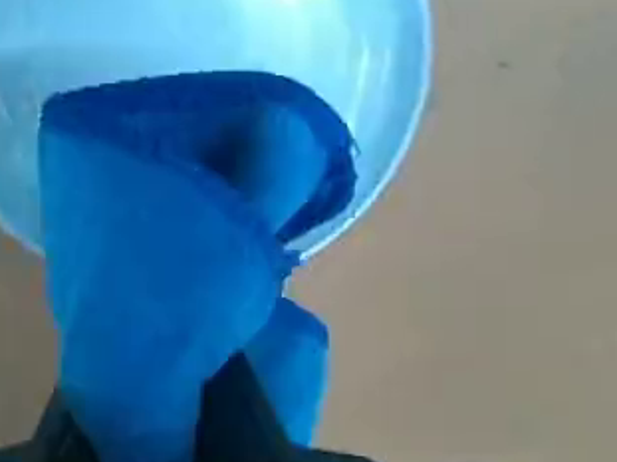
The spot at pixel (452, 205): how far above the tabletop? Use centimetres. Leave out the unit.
0.0

